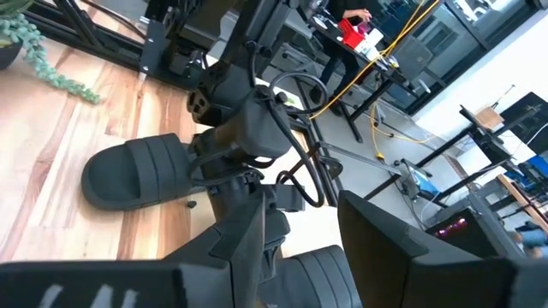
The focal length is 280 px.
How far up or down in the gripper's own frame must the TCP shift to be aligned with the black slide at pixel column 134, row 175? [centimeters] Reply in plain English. It's 10.0 centimeters down in the gripper's frame.
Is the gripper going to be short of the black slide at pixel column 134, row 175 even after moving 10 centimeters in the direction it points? yes
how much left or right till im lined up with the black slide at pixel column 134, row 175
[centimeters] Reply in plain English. It's 20.3 centimeters left.
